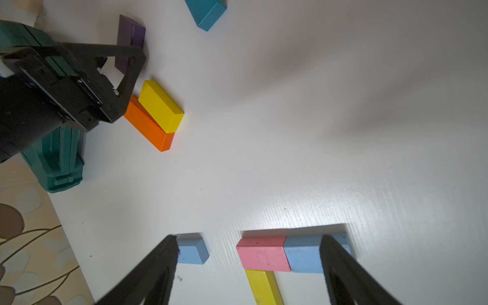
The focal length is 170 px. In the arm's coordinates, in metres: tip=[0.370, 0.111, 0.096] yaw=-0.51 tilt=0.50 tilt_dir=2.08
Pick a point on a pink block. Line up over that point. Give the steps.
Pink block: pixel (261, 251)
Where the gripper would land: (283, 187)
Gap right in the picture: about -0.017 m
Gap up in the picture: about -0.067 m
Picture right, in the arm's axes = (cos(yaw), sin(yaw)) = (cos(-0.51), sin(-0.51)) = (0.873, -0.488)
Picture up, in the arm's axes = (-sin(yaw), cos(yaw)) = (0.488, 0.873)
Move = gap right * picture right + gap up * picture up = -0.017 * (0.873, -0.488) + (-0.067) * (0.488, 0.873) = (-0.048, -0.050) m
Target = tip + move = (0.370, 0.111) + (-0.048, -0.050) = (0.322, 0.061) m
Distance to move = sqrt((-0.048)^2 + (-0.050)^2) = 0.069 m
Already lined up (within 0.02 m)? 0.069 >= 0.02, so no
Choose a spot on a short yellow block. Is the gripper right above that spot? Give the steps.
Short yellow block: pixel (165, 111)
Where the gripper would land: (283, 187)
Gap right in the picture: about -0.141 m
Gap up in the picture: about 0.069 m
Picture right, in the arm's axes = (cos(yaw), sin(yaw)) = (cos(-0.51), sin(-0.51)) = (0.873, -0.488)
Picture up, in the arm's axes = (-sin(yaw), cos(yaw)) = (0.488, 0.873)
Move = gap right * picture right + gap up * picture up = -0.141 * (0.873, -0.488) + 0.069 * (0.488, 0.873) = (-0.089, 0.129) m
Target = tip + move = (0.370, 0.111) + (-0.089, 0.129) = (0.281, 0.240) m
Distance to move = sqrt((-0.089)^2 + 0.129^2) = 0.157 m
Lined up (within 0.02 m)? 0.157 >= 0.02, so no
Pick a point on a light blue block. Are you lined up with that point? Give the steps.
Light blue block: pixel (194, 253)
Where the gripper would land: (283, 187)
Gap right in the picture: about -0.115 m
Gap up in the picture: about -0.109 m
Picture right, in the arm's axes = (cos(yaw), sin(yaw)) = (cos(-0.51), sin(-0.51)) = (0.873, -0.488)
Picture up, in the arm's axes = (-sin(yaw), cos(yaw)) = (0.488, 0.873)
Move = gap right * picture right + gap up * picture up = -0.115 * (0.873, -0.488) + (-0.109) * (0.488, 0.873) = (-0.154, -0.039) m
Target = tip + move = (0.370, 0.111) + (-0.154, -0.039) = (0.216, 0.072) m
Distance to move = sqrt((-0.154)^2 + (-0.039)^2) = 0.159 m
Lined up (within 0.02 m)? 0.159 >= 0.02, so no
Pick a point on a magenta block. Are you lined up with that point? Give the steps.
Magenta block: pixel (131, 34)
Where the gripper would land: (283, 187)
Gap right in the picture: about -0.180 m
Gap up in the picture: about 0.150 m
Picture right, in the arm's axes = (cos(yaw), sin(yaw)) = (cos(-0.51), sin(-0.51)) = (0.873, -0.488)
Picture up, in the arm's axes = (-sin(yaw), cos(yaw)) = (0.488, 0.873)
Move = gap right * picture right + gap up * picture up = -0.180 * (0.873, -0.488) + 0.150 * (0.488, 0.873) = (-0.084, 0.219) m
Target = tip + move = (0.370, 0.111) + (-0.084, 0.219) = (0.286, 0.330) m
Distance to move = sqrt((-0.084)^2 + 0.219^2) = 0.235 m
Lined up (within 0.02 m)? 0.235 >= 0.02, so no
